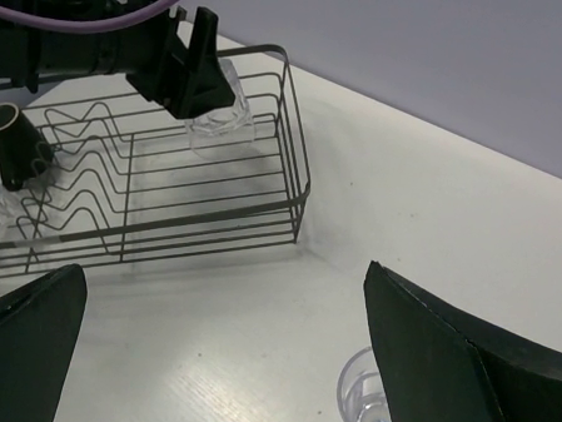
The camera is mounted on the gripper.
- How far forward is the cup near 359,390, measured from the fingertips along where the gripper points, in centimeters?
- 8.4 centimeters.
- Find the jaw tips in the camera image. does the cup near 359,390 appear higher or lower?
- Lower.
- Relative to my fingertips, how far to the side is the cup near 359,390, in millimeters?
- Right: 113 millimeters.
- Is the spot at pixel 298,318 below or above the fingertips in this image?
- Below.
